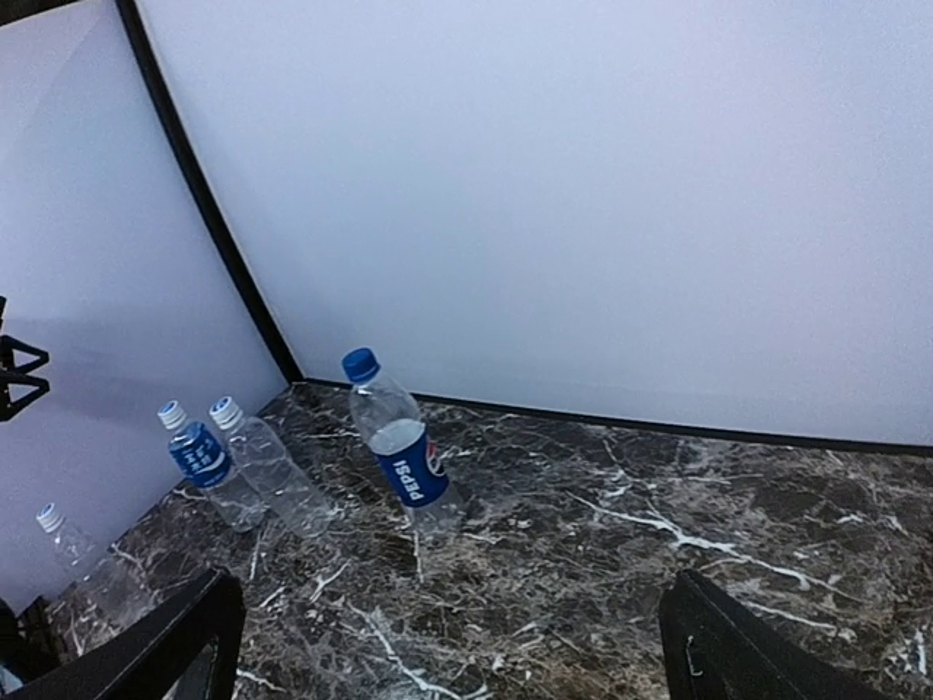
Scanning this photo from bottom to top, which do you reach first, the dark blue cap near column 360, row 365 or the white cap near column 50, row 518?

The white cap

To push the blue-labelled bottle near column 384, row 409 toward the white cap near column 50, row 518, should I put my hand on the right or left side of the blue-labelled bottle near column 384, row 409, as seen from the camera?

Right

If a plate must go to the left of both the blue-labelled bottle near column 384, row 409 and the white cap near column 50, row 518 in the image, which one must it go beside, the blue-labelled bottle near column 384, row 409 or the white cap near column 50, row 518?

The white cap

